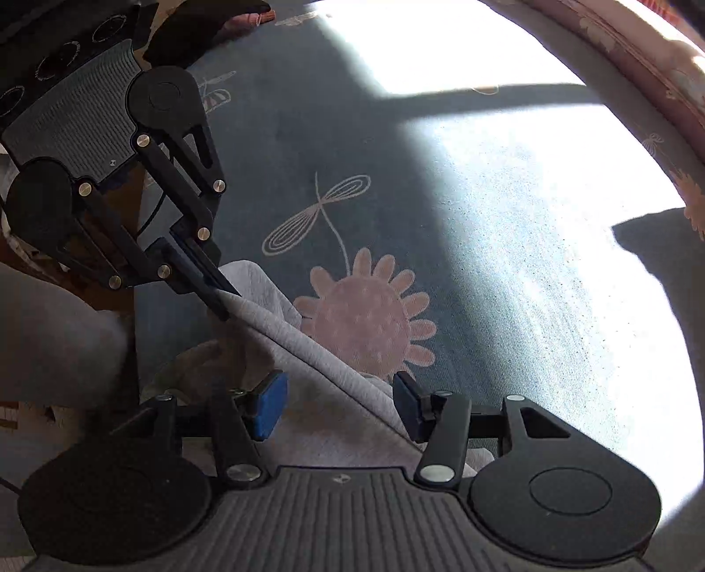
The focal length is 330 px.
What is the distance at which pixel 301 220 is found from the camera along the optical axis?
0.347m

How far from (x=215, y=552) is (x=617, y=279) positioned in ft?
1.344

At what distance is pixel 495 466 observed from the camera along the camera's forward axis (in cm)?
5.6

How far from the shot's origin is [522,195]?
1.065ft

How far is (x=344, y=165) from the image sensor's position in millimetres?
366

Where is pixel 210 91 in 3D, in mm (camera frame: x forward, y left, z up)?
(487, 251, 392)

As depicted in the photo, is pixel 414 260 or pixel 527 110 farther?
pixel 527 110

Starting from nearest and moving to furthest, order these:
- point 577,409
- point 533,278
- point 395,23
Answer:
point 577,409 < point 533,278 < point 395,23

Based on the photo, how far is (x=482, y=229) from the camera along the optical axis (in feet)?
1.040

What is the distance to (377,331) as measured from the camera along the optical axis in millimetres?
296

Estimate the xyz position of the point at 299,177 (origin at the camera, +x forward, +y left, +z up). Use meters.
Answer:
(0.369, 0.053, 0.146)

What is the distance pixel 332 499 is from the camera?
0.050 metres

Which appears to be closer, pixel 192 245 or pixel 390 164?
pixel 192 245

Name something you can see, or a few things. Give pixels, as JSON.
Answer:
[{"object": "taut ridge", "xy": [309, 347]}]

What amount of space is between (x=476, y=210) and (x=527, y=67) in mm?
387

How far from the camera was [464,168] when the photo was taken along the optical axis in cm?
34.5

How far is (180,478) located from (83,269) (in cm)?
12.8

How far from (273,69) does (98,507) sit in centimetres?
64.4
